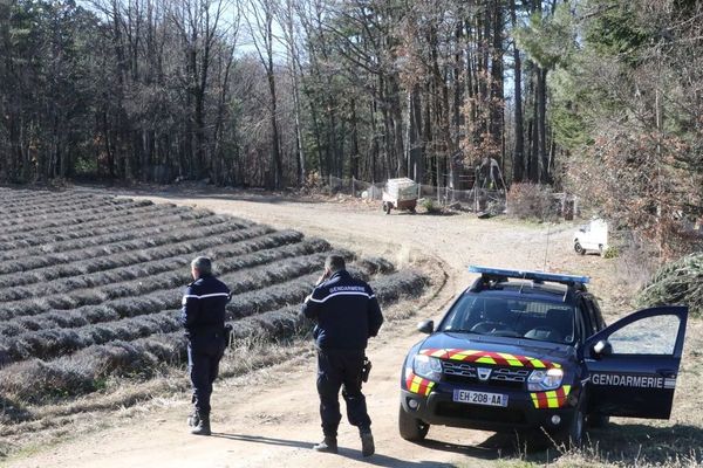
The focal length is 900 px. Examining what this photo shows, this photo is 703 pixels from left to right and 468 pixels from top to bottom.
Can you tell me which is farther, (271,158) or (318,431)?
(271,158)

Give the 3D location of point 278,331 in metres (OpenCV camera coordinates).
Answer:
(-1.36, 1.82, 16.72)

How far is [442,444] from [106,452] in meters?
3.44

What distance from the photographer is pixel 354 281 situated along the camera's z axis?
8.40 m

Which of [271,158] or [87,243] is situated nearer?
[87,243]

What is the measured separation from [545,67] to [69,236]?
17.5 m

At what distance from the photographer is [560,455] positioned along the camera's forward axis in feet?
26.5

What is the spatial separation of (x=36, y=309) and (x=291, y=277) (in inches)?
293

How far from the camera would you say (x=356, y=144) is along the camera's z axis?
219ft

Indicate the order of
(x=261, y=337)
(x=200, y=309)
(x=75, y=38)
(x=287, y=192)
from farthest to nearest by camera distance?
(x=75, y=38), (x=287, y=192), (x=261, y=337), (x=200, y=309)

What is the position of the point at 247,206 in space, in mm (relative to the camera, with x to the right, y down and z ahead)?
(-4924, -1307, 42594)

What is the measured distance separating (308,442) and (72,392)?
4.41m

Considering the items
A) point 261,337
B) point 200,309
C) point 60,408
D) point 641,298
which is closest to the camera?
point 200,309

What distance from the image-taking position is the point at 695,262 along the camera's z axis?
1898 cm

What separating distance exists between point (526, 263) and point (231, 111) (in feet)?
152

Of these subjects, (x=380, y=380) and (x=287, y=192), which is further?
(x=287, y=192)

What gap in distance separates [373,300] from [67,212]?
28650 millimetres

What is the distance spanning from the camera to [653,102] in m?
21.9

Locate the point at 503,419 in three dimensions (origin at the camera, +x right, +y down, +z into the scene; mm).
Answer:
(1384, 1693, 8180)

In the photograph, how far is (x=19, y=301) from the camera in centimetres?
1827

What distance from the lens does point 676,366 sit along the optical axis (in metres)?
8.62

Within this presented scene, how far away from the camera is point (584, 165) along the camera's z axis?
2338 cm

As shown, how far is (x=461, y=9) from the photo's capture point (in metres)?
45.1
